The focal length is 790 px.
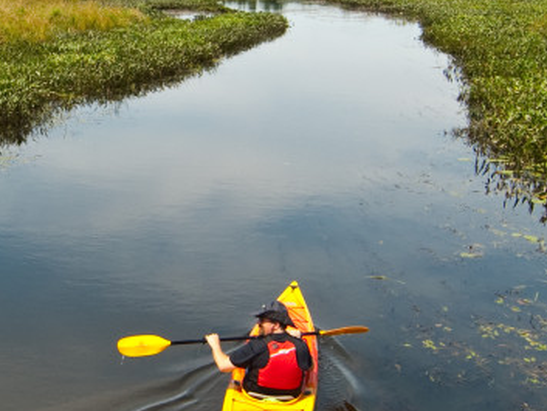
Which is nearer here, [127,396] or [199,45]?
[127,396]

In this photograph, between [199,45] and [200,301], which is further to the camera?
[199,45]

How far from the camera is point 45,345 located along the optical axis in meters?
7.23

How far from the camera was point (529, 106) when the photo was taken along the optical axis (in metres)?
16.8

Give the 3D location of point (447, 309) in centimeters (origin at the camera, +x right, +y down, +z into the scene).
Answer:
(170, 110, 904)

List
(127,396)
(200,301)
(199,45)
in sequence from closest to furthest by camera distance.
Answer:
(127,396), (200,301), (199,45)

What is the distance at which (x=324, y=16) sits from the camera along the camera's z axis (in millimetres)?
47147

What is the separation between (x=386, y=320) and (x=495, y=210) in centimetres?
440

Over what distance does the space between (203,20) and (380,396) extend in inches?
1172

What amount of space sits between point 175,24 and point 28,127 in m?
18.5

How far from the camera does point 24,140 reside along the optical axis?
48.7 ft

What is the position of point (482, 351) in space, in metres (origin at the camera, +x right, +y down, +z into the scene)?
(1.85, 1.38, 8.16)

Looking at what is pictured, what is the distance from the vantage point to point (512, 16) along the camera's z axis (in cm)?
3685

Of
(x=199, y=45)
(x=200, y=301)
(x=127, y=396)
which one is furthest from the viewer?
(x=199, y=45)

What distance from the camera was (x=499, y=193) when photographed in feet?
43.6

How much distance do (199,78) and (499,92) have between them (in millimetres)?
8362

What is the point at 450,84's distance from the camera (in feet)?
77.1

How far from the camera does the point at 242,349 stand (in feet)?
21.4

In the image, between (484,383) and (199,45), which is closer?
(484,383)

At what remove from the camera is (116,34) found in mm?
27915

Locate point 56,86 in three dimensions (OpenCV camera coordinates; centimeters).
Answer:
(-539, -297, 1883)

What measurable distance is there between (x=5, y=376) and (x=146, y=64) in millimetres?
17164

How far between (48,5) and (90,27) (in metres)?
3.88
